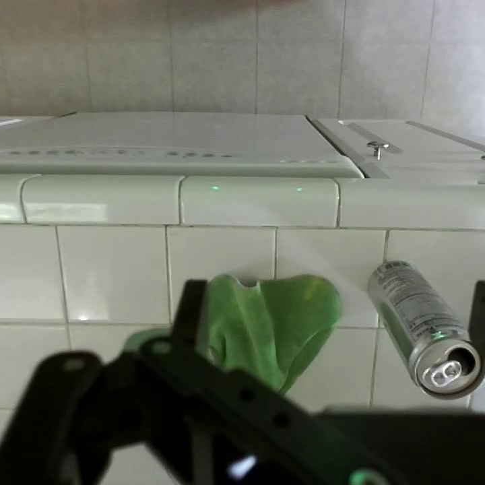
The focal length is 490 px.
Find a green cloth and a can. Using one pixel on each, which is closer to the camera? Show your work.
Green cloth: pixel (273, 317), depth ≈ 50.5 cm
Can: pixel (446, 369), depth ≈ 36.3 cm
Compare the depths: 36.3 < 50.5
Closer: can
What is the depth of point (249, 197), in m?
0.483
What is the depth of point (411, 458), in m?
0.084
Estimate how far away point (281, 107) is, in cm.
137.2
